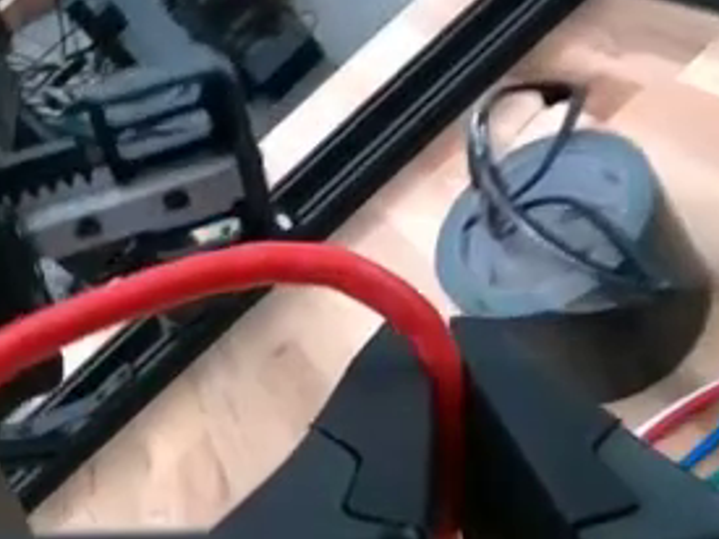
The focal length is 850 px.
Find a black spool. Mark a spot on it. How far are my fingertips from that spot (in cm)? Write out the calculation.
Where the fingertips would meet: pixel (434, 357), depth ≈ 10.9 cm
Black spool: pixel (607, 320), depth ≈ 33.4 cm
Ahead = object depth − fingertip depth = 33.4 − 10.9 = 22.5 cm
Right of the fingertips ≈ 9.1 cm
Down from the fingertips ≈ 2.4 cm
Total distance = √(ahead² + right² + down²) = √(22.5² + 9.1² + 2.4²) = 24.4 cm
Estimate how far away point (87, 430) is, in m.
0.581
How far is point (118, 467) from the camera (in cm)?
56.2
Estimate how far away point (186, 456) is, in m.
0.531
